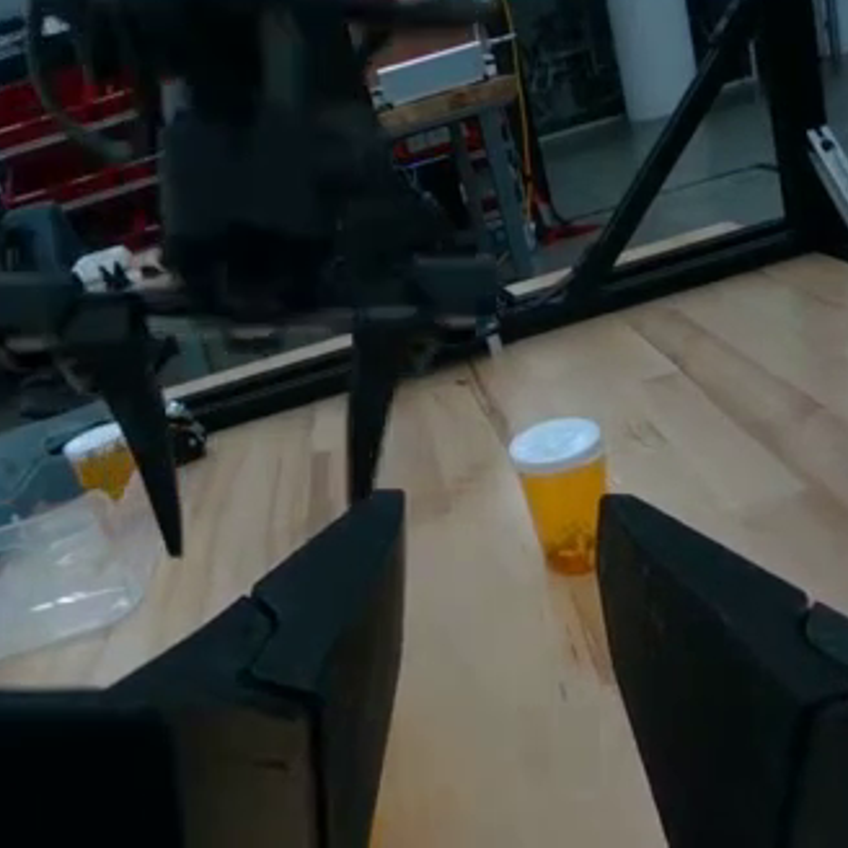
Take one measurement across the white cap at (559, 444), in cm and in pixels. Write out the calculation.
Real span ≈ 4.4 cm
Opposite edges: (510, 457), (601, 434)
Span in pixels = √((601 - 510)² + (457 - 434)²) = 94 px
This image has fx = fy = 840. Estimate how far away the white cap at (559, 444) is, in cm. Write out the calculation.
Distance from the camera = focal length × real span / span in pixels = 840 × 4.4 / 94 = 39.3 cm
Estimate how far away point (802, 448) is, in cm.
47.2
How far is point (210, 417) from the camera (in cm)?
77.4
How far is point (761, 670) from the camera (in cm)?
6.3
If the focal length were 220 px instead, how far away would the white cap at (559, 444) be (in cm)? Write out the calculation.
Distance from the camera = focal length × real span / span in pixels = 220 × 4.4 / 94 = 10.3 cm
